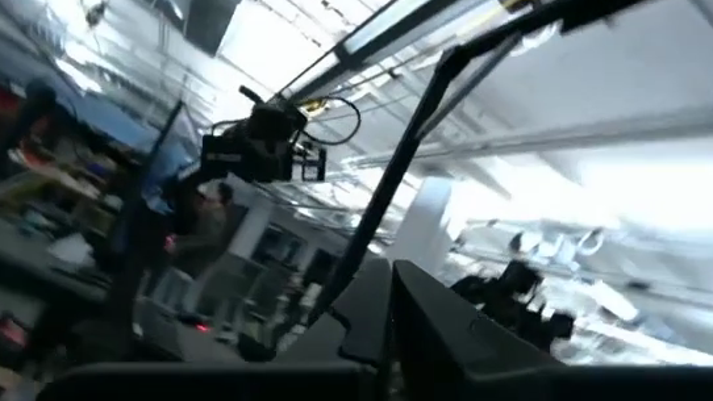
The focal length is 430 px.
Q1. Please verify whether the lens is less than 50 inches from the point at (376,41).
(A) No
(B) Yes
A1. (A) No

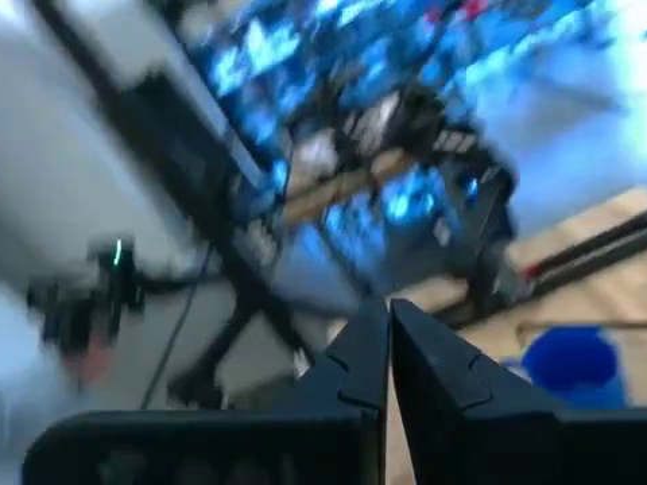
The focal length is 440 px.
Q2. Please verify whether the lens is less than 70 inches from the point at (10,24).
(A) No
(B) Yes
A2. (A) No

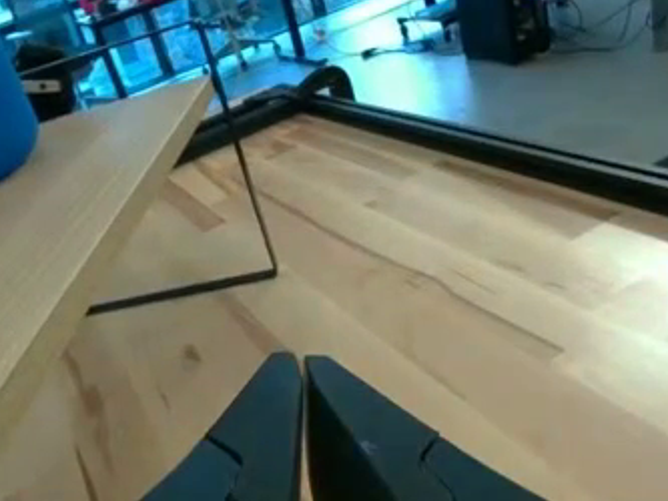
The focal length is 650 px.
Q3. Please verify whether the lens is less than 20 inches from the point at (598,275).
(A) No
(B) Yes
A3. (B) Yes

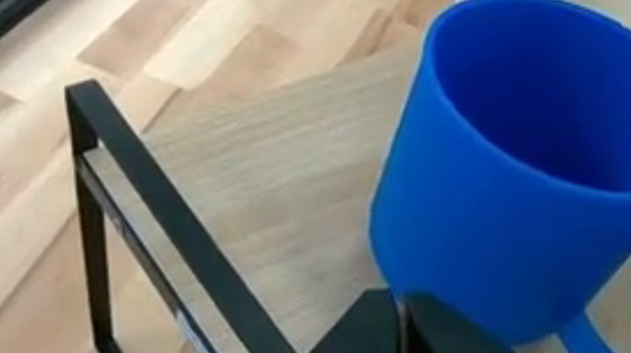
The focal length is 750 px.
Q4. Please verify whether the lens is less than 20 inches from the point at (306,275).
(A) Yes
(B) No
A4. (A) Yes

